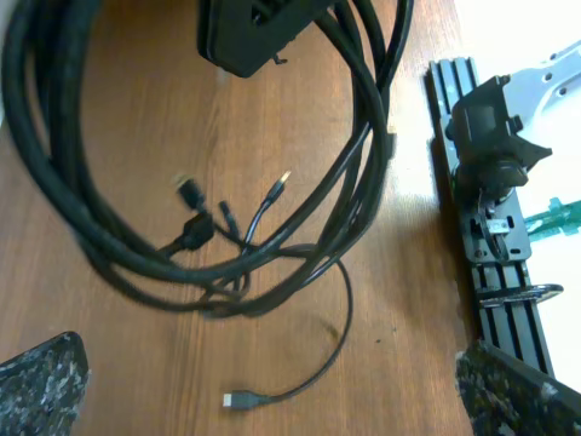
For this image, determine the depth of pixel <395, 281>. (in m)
Roughly 0.480 m
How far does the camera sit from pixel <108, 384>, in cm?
Roughly 48.9 cm
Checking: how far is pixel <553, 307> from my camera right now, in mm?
Roughly 440 mm
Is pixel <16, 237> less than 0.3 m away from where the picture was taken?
Nope
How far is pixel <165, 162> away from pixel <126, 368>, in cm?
Roughly 29.9 cm
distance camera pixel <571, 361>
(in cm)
Roughly 41.8 cm
